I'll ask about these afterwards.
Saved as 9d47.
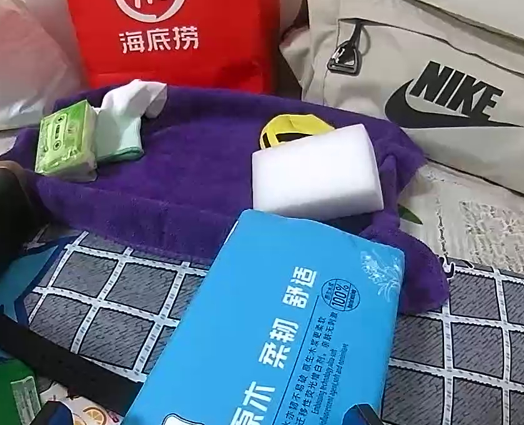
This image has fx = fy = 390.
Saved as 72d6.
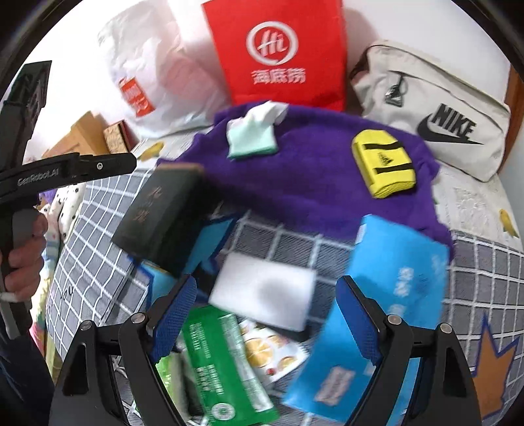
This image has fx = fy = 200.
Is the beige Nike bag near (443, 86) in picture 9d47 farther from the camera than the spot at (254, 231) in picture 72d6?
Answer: Yes
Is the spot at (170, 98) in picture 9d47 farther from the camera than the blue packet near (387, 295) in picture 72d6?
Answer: Yes
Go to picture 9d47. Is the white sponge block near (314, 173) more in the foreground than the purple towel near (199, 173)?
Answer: Yes
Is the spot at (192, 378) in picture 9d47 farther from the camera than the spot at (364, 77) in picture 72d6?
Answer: No
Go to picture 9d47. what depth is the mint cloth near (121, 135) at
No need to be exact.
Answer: ~13 in
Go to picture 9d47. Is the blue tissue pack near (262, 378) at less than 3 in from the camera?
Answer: No
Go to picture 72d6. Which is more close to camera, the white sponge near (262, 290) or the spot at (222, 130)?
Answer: The white sponge near (262, 290)
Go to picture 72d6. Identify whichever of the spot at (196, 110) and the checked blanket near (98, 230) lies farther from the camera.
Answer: The spot at (196, 110)
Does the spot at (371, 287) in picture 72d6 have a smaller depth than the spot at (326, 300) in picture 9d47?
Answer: Yes
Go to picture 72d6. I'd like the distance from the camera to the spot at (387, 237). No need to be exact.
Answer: ~5 in
